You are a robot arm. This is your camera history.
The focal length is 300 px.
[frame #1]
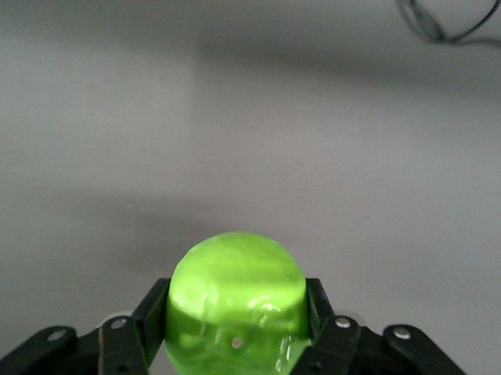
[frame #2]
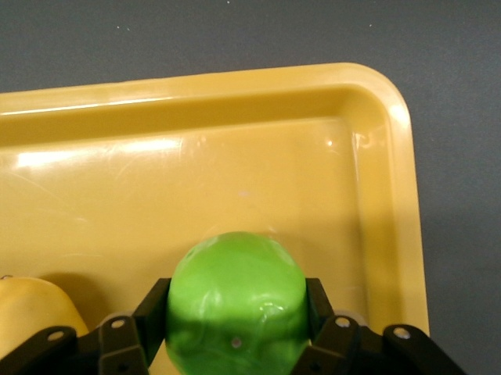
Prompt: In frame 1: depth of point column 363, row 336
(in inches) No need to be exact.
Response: ~4 inches

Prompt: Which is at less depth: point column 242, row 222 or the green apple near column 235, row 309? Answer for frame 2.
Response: the green apple near column 235, row 309

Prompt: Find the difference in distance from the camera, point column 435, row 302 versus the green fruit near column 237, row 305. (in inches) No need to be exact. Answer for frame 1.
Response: ~12 inches

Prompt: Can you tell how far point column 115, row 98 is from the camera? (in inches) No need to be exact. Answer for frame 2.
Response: ~6 inches

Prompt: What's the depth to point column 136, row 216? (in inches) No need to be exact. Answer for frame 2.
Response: ~8 inches

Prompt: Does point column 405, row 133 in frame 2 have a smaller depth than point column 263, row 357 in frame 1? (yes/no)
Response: no

